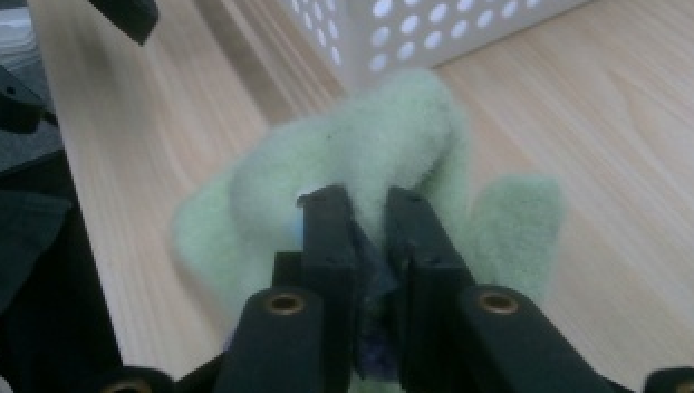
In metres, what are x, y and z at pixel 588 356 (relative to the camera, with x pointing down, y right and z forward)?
(0.056, 0.084, 0.176)

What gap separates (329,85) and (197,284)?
0.392 feet

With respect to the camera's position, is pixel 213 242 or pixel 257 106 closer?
pixel 213 242

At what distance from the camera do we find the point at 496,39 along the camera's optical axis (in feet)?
0.840

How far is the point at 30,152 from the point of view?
3.460ft

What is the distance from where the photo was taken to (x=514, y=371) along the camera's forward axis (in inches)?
2.28

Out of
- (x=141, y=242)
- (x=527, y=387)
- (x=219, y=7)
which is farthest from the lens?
(x=219, y=7)

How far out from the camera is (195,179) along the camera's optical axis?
220mm

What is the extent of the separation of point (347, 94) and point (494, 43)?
0.279 feet

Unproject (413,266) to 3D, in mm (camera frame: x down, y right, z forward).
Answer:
(11, 11, 79)

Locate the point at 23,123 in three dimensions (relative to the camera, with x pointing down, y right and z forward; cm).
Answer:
(-2.7, -12.0, 17.2)

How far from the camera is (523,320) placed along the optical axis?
68 mm

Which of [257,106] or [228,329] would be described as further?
[257,106]

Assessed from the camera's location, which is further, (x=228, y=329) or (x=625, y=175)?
(x=625, y=175)

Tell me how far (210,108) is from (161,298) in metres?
0.101

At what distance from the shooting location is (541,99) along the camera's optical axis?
0.789 ft

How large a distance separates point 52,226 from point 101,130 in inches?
3.83

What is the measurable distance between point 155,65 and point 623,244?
0.792 ft

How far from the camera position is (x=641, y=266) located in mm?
194

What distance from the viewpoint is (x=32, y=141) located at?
107.1 cm

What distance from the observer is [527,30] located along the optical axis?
26.5cm

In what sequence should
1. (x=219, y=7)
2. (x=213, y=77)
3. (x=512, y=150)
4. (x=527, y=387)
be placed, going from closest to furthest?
1. (x=527, y=387)
2. (x=512, y=150)
3. (x=213, y=77)
4. (x=219, y=7)

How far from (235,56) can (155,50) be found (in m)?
0.048
